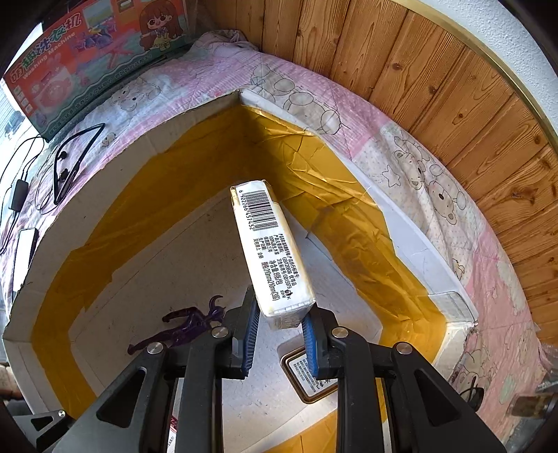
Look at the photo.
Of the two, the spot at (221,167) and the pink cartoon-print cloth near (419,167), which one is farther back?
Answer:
the pink cartoon-print cloth near (419,167)
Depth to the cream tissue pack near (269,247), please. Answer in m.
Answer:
0.098 meters
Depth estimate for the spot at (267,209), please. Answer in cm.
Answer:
10.9 centimeters
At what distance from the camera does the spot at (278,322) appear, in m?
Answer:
0.094 meters
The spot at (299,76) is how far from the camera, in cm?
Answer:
30.0 centimeters
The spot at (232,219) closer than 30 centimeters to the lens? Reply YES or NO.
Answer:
YES
